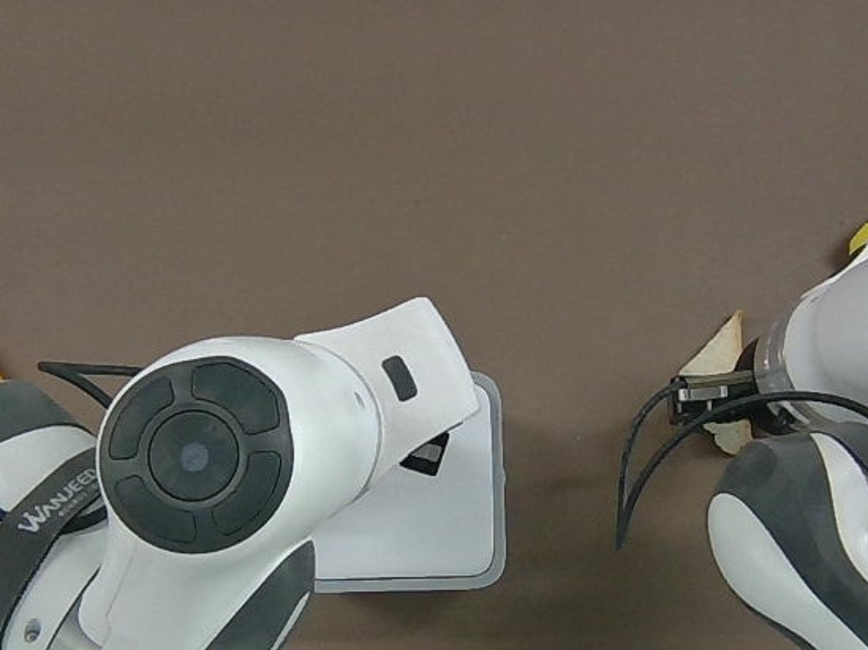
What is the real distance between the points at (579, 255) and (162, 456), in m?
0.57
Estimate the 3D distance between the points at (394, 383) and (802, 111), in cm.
55.5
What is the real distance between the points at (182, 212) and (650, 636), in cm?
50.4
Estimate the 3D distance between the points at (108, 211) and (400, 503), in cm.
36.5
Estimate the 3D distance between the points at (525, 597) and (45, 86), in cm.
56.8
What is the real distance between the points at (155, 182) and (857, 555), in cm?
61.8
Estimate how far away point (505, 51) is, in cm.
88.8
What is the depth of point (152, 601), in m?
0.40
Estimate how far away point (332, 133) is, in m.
0.89
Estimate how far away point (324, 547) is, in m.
0.73
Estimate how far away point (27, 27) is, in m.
0.89
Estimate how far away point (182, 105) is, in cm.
88.6
